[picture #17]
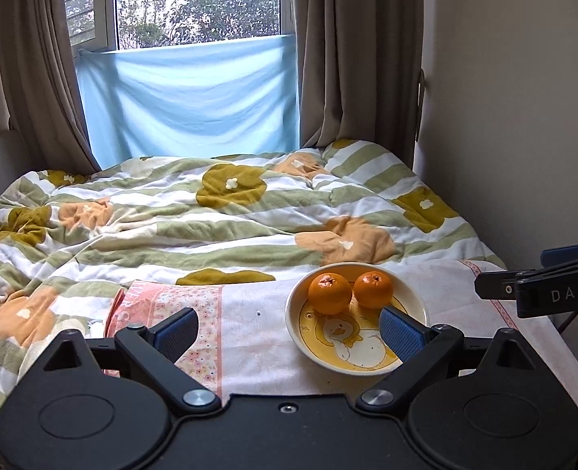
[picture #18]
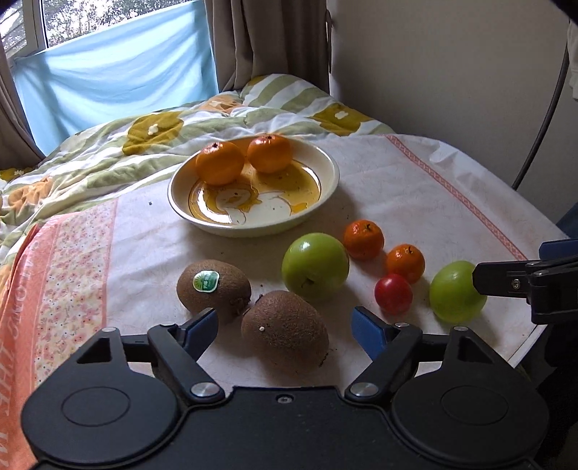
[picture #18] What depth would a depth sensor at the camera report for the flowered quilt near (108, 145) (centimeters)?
Maybe 83 centimetres.
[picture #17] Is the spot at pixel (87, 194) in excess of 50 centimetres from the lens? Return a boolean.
True
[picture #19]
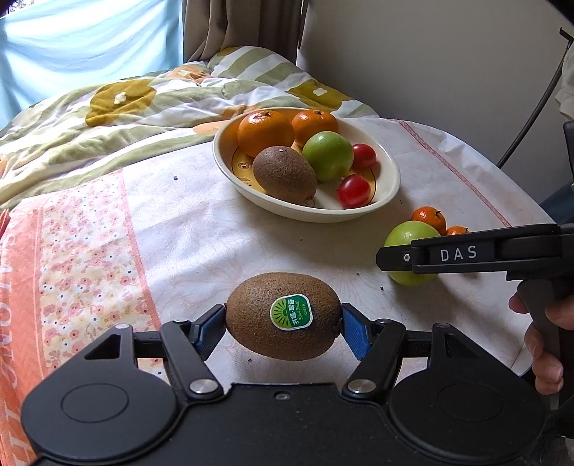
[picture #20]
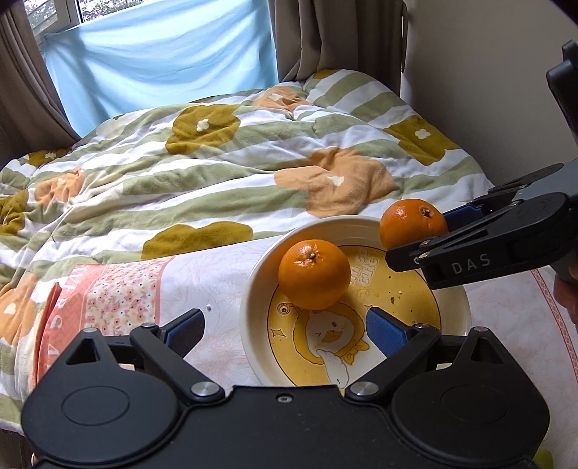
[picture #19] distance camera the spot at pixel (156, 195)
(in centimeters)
About 24 centimetres.
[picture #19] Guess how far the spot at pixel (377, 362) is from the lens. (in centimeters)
7 centimetres, roughly.
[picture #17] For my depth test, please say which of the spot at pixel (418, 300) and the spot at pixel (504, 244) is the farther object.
I'd go with the spot at pixel (504, 244).
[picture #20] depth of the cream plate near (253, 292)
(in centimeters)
Depth: 23 centimetres.
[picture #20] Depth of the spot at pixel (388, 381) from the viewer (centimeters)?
6 centimetres or so.
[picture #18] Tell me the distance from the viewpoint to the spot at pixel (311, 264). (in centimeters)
Estimated at 20 centimetres.
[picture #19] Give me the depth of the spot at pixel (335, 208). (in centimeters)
Maybe 25 centimetres.
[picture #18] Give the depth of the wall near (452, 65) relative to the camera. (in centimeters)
It's 61 centimetres away.
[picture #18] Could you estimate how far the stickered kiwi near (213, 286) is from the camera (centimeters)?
About 19 centimetres from the camera.
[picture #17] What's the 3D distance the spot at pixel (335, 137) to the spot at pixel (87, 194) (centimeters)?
Straight line: 113 centimetres.
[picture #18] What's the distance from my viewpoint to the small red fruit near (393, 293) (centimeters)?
I'd estimate 20 centimetres.
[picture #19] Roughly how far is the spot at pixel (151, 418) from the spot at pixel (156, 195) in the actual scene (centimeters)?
approx 24 centimetres
